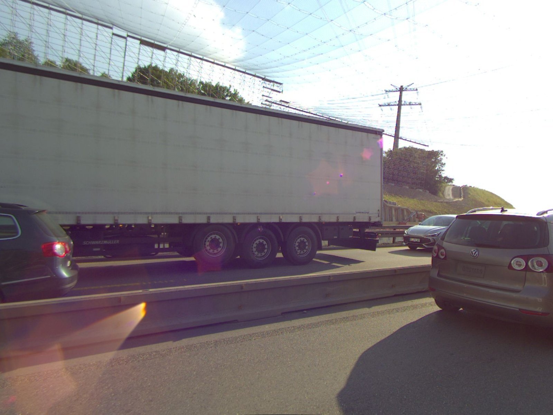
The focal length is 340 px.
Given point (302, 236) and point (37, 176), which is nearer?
point (37, 176)

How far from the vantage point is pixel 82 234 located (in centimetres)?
458

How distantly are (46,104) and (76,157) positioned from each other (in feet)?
3.44

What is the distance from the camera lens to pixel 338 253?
11.5m

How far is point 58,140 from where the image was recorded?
6648 millimetres

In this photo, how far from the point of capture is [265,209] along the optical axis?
8894 mm

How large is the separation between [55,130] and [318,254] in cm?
769

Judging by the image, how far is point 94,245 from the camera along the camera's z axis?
464cm

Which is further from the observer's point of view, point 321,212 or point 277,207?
point 321,212

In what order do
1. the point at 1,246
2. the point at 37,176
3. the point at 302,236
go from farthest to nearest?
the point at 302,236 → the point at 37,176 → the point at 1,246

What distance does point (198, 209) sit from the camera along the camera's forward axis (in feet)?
26.3

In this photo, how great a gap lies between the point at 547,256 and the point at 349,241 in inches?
327

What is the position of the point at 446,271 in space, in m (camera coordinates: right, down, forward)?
(1.88, 0.68, 3.71)

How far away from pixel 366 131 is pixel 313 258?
13.8 feet

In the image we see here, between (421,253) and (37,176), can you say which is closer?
(421,253)

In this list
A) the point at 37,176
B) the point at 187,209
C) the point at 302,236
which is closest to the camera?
the point at 37,176

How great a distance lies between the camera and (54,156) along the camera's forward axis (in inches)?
260

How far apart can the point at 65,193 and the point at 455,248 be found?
22.2ft

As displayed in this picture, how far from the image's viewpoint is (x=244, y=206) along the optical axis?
8.59 metres

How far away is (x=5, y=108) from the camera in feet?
20.5

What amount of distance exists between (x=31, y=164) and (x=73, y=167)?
0.65m

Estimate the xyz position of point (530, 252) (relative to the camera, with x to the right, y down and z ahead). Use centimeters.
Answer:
(272, 46, 358)

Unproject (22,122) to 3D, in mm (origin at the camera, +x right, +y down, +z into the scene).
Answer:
(-4624, -1492, 6341)
